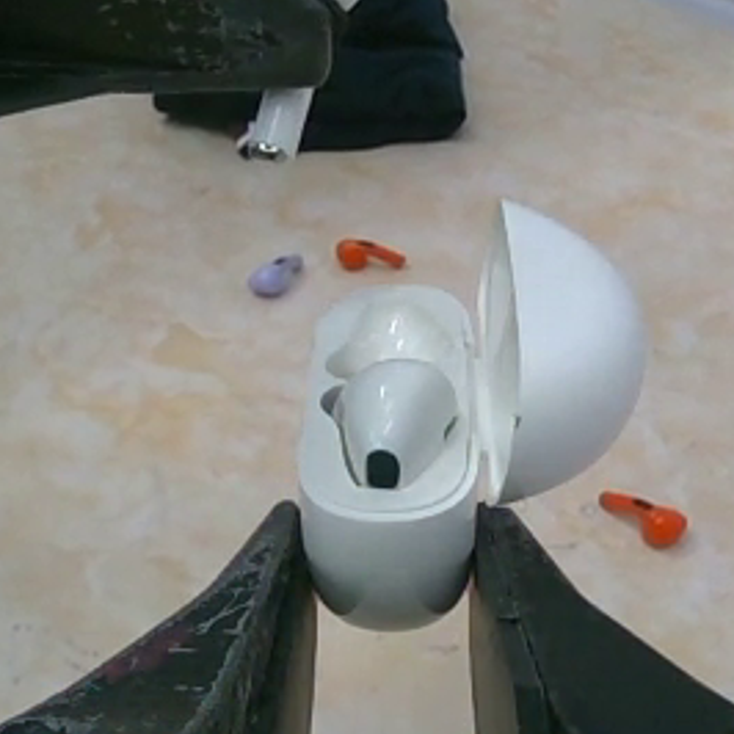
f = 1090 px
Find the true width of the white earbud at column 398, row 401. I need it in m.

0.013 metres

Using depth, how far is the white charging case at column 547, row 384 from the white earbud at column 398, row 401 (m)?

0.018 metres

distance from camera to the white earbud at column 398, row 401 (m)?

0.120 metres

